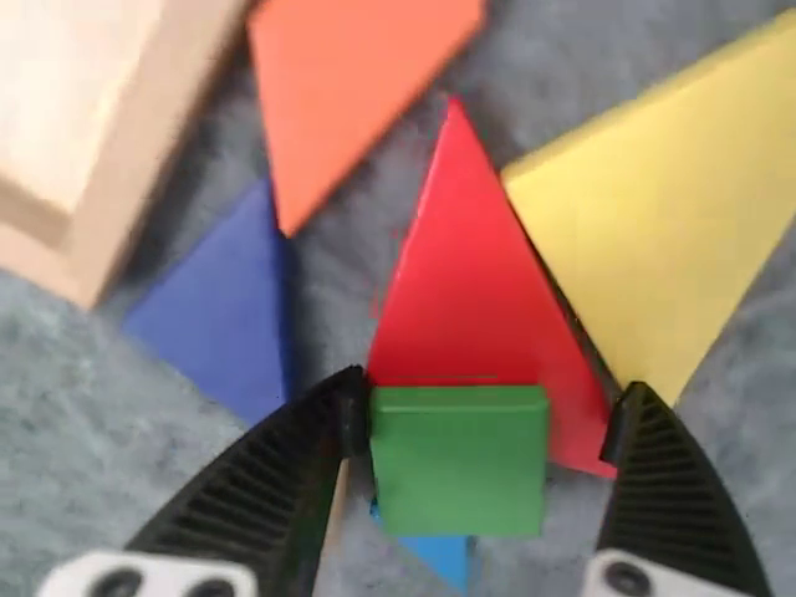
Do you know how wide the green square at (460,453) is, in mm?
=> 35 mm
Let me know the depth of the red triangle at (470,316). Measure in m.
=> 0.109 m
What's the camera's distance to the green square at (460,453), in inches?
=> 4.5 in
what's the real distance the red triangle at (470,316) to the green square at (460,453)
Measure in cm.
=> 2.8 cm
